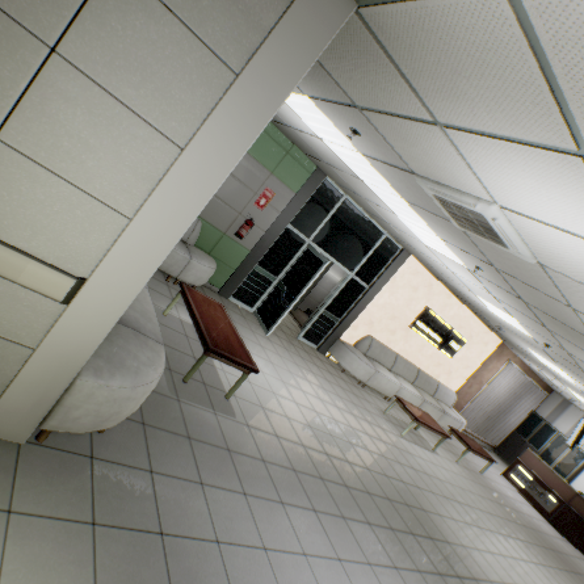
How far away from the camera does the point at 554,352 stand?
834 cm

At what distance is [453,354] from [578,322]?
845 centimetres

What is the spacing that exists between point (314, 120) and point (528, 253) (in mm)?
2795

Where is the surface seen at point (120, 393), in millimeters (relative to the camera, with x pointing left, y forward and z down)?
(1185, 2857, 683)

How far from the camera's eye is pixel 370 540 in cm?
487

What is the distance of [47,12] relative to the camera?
1.68 meters

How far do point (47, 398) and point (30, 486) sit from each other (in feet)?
1.63

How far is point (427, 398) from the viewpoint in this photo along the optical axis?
40.6 ft

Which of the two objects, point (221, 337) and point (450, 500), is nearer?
point (221, 337)

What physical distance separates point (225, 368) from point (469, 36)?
4.90 m

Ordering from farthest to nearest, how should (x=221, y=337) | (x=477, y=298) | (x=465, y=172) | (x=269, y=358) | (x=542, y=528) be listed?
1. (x=542, y=528)
2. (x=477, y=298)
3. (x=269, y=358)
4. (x=221, y=337)
5. (x=465, y=172)

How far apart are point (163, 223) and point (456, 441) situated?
44.5 feet

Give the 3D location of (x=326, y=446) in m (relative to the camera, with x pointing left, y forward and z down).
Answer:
(-0.45, 6.11, 2.15)

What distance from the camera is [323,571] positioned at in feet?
12.6

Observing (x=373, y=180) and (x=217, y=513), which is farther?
(x=373, y=180)

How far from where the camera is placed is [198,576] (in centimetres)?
285

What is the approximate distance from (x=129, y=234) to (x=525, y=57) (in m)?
2.05

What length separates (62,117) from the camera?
190cm

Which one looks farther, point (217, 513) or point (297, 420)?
point (297, 420)

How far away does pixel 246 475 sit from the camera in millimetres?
4149

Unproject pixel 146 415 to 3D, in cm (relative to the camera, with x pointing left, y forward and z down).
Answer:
(132, 379, 110)

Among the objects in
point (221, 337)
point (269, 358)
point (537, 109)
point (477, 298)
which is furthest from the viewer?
point (477, 298)

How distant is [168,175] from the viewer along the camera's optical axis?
222 centimetres
